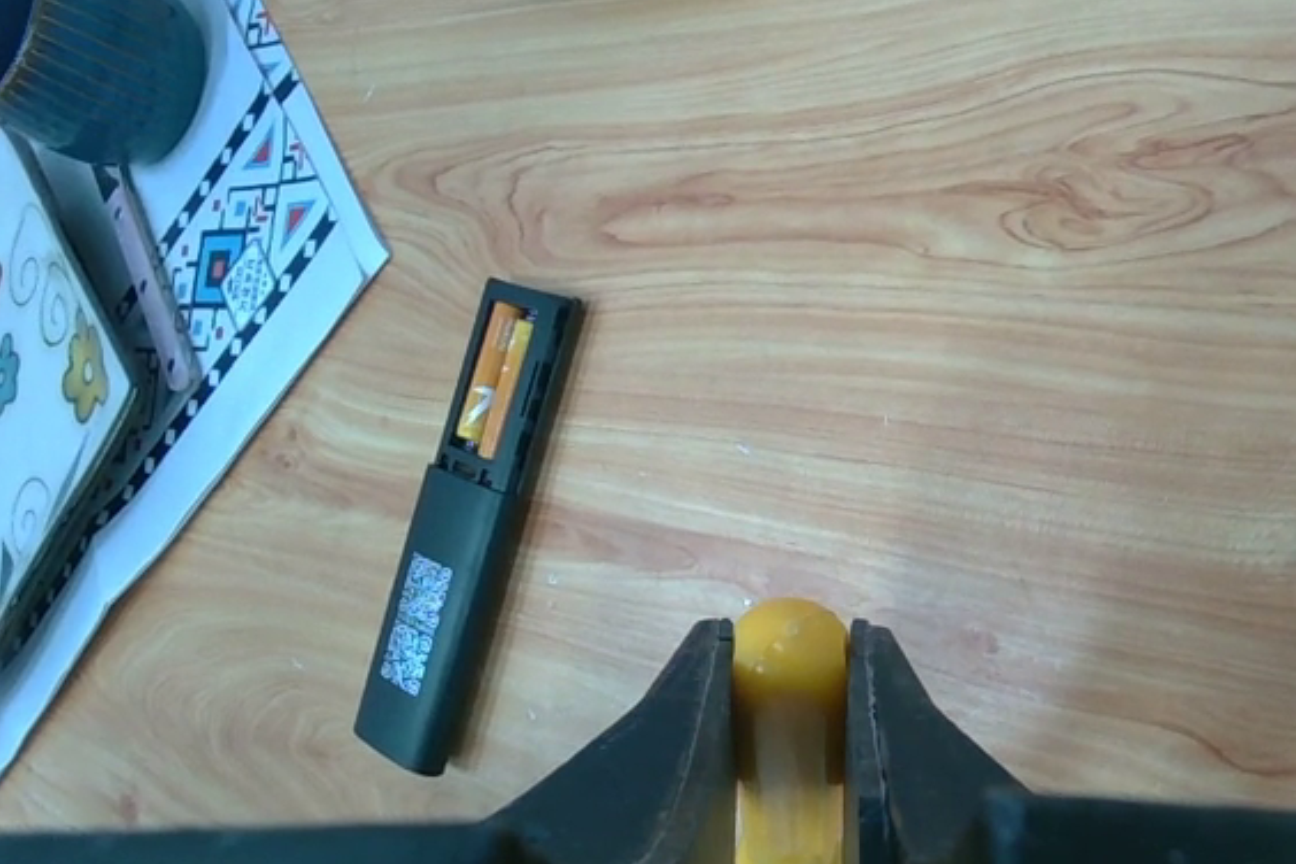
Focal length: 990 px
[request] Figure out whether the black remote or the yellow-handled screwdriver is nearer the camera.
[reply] yellow-handled screwdriver
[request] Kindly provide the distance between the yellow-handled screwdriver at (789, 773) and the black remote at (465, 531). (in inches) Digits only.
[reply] 7.7
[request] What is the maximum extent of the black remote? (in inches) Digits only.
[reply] 5.8
